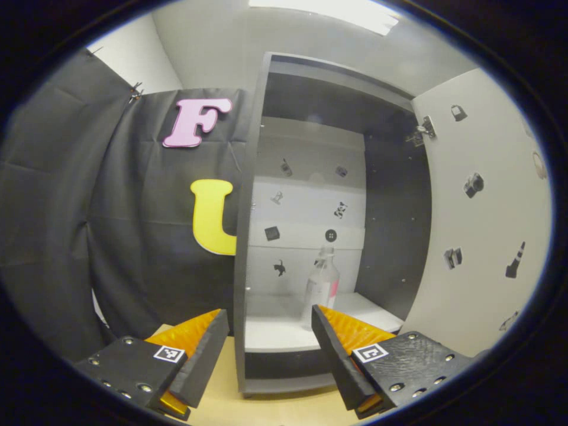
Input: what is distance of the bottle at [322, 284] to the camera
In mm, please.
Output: The camera is 329 mm from the bottle at [322, 284].
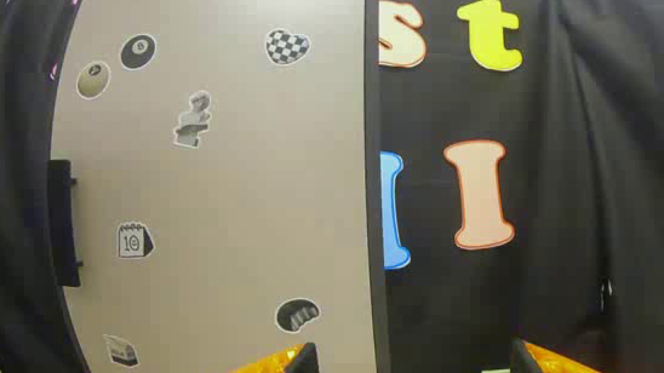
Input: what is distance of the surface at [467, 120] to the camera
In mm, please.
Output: The camera is 1082 mm from the surface at [467, 120].
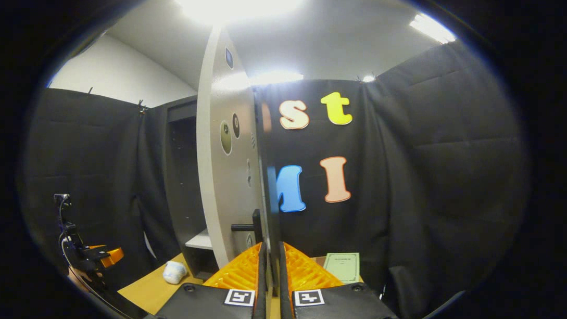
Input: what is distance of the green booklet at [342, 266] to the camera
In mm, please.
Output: The camera is 559 mm from the green booklet at [342, 266].
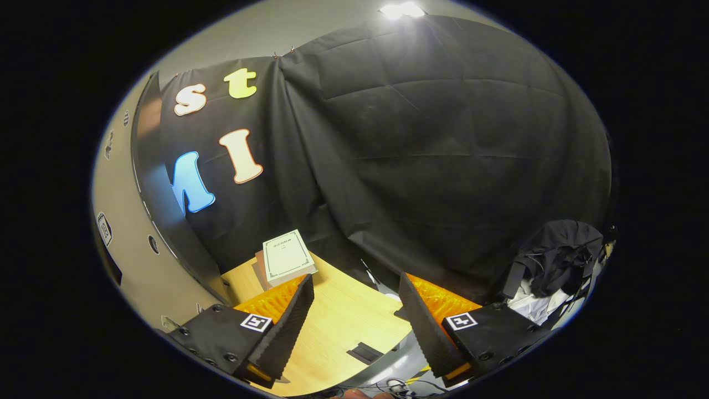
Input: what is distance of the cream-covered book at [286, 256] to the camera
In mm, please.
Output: The camera is 550 mm from the cream-covered book at [286, 256].
